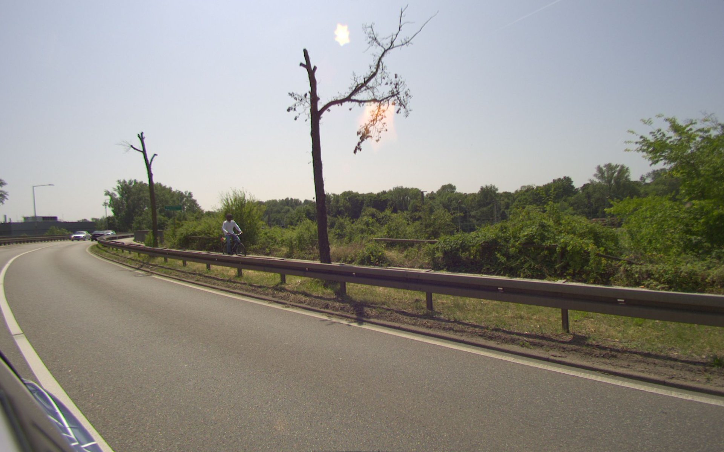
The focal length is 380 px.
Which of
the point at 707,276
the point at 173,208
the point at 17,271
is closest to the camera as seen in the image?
the point at 707,276

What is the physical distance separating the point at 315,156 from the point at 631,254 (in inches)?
290

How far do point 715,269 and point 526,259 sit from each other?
3.24m

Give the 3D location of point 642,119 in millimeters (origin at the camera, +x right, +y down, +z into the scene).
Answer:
(6446, -2304, 8477)

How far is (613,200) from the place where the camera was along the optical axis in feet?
28.6

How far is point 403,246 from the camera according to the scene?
1282 cm

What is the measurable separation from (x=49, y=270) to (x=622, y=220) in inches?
764

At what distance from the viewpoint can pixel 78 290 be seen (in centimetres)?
976

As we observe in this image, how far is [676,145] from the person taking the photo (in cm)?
829

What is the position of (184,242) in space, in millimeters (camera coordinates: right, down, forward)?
(-9640, 938, 21151)

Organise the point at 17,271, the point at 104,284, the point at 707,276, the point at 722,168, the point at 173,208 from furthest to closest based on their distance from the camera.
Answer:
1. the point at 173,208
2. the point at 17,271
3. the point at 104,284
4. the point at 722,168
5. the point at 707,276

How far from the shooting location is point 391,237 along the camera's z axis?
508 inches

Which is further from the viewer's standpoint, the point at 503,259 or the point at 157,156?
the point at 157,156

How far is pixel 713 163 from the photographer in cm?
795

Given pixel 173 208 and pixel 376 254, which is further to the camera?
pixel 173 208

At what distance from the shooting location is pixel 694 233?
28.0 feet

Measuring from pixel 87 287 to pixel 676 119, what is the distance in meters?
14.7

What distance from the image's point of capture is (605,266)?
25.3 feet

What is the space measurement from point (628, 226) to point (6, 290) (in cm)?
1583

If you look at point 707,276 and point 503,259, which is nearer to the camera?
point 707,276

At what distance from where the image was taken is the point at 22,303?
8108mm

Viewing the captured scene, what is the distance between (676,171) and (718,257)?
10.4 feet

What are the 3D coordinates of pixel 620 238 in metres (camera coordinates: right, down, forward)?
(5.85, 0.30, 8.32)
